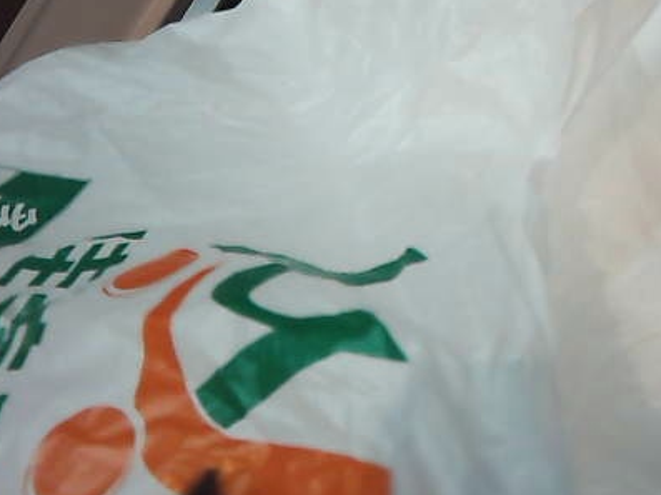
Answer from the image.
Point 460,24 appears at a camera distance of 0.209 m.
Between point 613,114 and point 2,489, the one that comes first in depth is point 2,489.
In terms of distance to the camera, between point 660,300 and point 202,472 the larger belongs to point 660,300.
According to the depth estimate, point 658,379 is 0.203 m from the camera.
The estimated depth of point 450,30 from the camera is 0.214 m.
